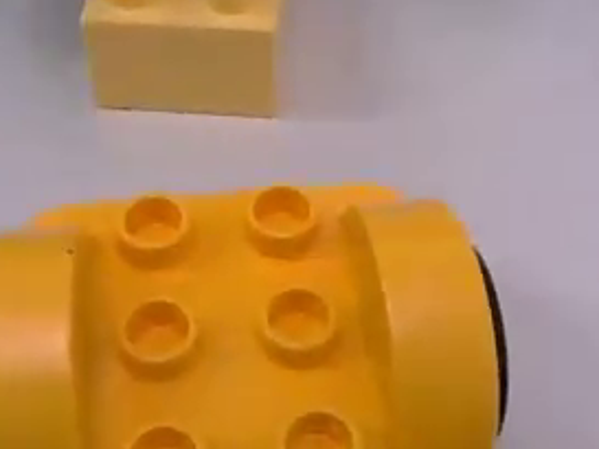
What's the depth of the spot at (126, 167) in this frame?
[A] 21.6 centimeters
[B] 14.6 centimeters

B

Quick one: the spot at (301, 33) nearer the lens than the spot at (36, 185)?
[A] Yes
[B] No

B

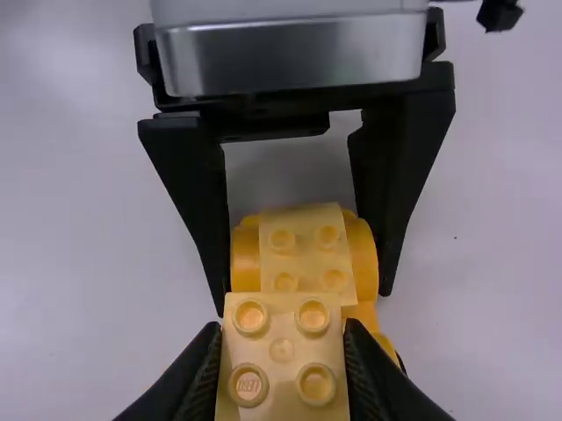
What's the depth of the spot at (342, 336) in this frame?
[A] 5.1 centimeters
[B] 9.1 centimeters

B

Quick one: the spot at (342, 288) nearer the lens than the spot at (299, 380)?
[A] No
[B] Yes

A

